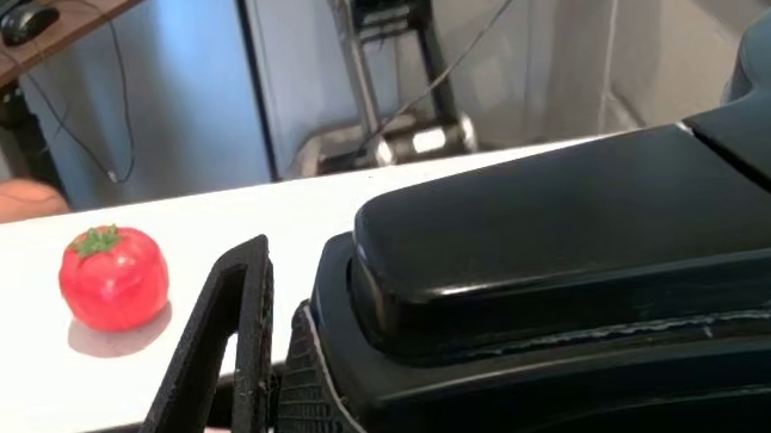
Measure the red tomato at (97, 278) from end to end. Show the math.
Real size ≈ 7.4 cm
Edges: (59, 278), (168, 278)
Size in pixels = 168 - 59 = 109 px
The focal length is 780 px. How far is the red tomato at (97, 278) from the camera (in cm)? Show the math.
Distance from the camera = focal length · real size / size in pixels = 780 · 7.4 / 109 = 53.0 cm
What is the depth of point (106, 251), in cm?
53.2
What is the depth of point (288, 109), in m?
2.088
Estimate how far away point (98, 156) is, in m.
2.017
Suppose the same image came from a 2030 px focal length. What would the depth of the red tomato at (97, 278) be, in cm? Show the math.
Distance from the camera = focal length · real size / size in pixels = 2030 · 7.4 / 109 = 137.8 cm
